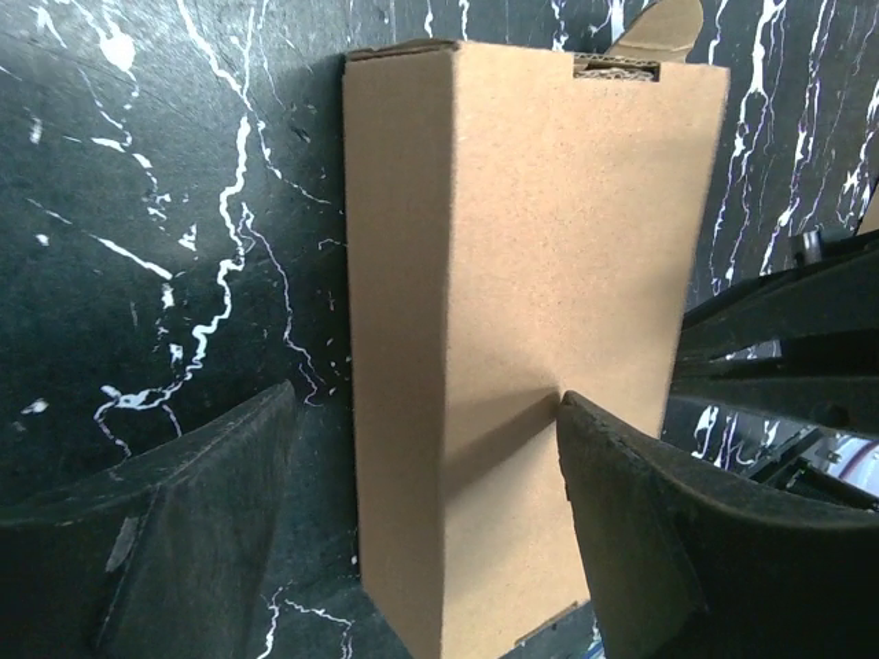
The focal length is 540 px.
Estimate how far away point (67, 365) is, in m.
0.125
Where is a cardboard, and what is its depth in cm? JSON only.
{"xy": [526, 186], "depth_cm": 11.7}
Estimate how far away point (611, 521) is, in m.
0.100
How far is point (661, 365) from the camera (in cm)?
17.5
